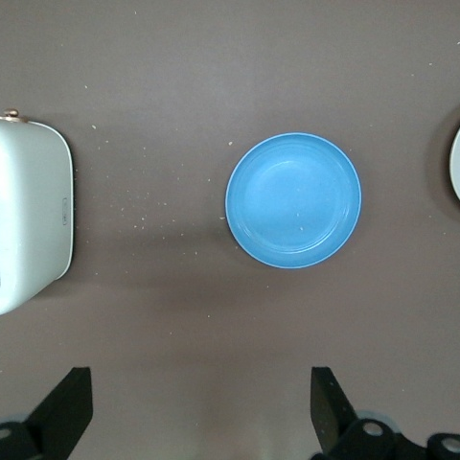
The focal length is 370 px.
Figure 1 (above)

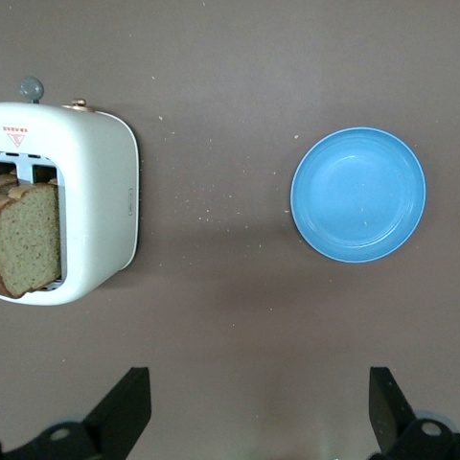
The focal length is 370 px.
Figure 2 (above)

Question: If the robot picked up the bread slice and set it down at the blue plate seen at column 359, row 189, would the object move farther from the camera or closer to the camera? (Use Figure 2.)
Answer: farther

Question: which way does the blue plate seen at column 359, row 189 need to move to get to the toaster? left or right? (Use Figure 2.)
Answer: left

